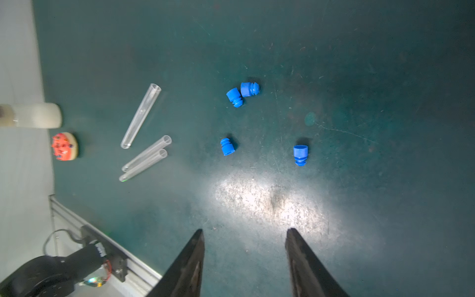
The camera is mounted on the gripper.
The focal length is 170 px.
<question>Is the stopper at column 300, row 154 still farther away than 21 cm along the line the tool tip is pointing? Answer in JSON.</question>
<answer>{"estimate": false}</answer>
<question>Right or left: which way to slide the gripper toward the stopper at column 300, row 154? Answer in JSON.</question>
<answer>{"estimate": "right"}</answer>
